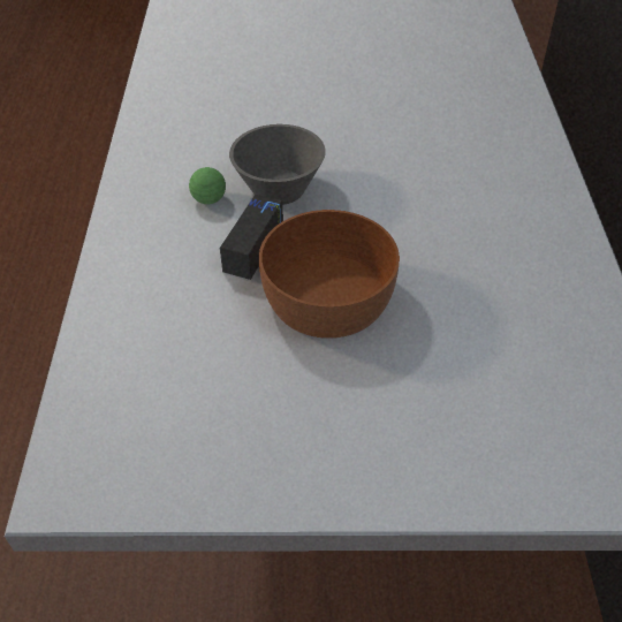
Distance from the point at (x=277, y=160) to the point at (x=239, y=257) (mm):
174 mm
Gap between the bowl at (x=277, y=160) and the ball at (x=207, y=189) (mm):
17 mm
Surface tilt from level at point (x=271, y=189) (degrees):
65°
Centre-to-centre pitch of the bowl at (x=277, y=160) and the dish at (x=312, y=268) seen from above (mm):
171 mm
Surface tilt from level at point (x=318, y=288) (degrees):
0°
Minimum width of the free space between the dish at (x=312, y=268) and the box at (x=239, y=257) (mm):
14 mm
